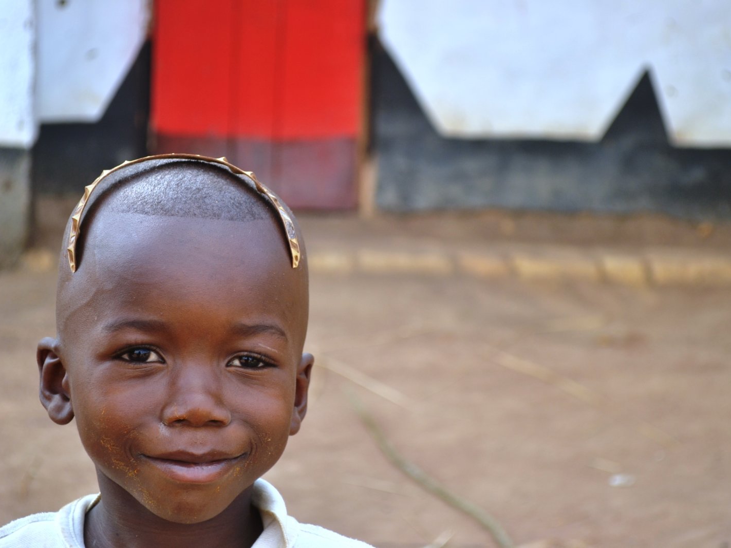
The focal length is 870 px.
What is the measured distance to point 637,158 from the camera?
561 cm

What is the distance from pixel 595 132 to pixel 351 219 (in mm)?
1696

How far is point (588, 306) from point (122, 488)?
3845mm

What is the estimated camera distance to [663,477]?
10.1 feet

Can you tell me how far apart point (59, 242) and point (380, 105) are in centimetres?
220

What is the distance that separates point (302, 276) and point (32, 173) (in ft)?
13.7

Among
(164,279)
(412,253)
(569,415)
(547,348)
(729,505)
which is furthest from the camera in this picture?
(412,253)

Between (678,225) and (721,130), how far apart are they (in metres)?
0.65

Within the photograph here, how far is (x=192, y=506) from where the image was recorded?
1.24m

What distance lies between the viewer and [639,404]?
3.72 m

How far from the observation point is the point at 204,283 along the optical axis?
48.9 inches

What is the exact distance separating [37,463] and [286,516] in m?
1.89

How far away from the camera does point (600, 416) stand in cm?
360

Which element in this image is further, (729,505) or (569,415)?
(569,415)

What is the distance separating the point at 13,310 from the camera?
14.6 ft

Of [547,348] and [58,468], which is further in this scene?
[547,348]

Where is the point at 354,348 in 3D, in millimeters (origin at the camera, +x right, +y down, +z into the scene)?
(-53, 365, 4287)

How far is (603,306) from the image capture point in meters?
4.84

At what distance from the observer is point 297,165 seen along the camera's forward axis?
5.97m

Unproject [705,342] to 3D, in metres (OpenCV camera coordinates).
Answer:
(1.72, 0.35, 4.38)

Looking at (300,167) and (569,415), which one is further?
(300,167)

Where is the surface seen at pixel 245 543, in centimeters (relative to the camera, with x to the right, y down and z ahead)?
(-20, 44, 143)

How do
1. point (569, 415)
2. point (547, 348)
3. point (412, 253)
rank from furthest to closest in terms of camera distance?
point (412, 253) > point (547, 348) > point (569, 415)
